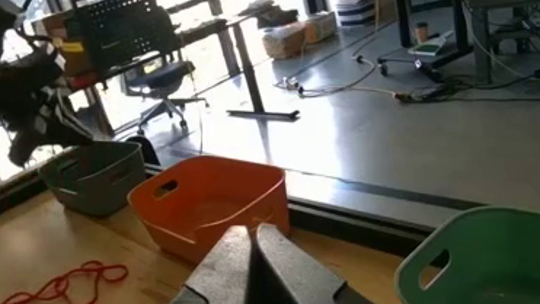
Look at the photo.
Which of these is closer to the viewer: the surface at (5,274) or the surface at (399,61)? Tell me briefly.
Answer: Closer: the surface at (5,274)
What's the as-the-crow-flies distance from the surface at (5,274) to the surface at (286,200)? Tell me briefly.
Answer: The distance is about 0.34 m.
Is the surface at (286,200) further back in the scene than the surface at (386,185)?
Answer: no
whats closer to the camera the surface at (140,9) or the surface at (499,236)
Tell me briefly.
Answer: The surface at (499,236) is closer.
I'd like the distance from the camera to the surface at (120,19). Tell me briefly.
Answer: Roughly 2.34 m.
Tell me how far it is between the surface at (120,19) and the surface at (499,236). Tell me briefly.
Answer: My estimate is 2.34 m.
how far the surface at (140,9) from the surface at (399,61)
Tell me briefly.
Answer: Roughly 2.15 m.
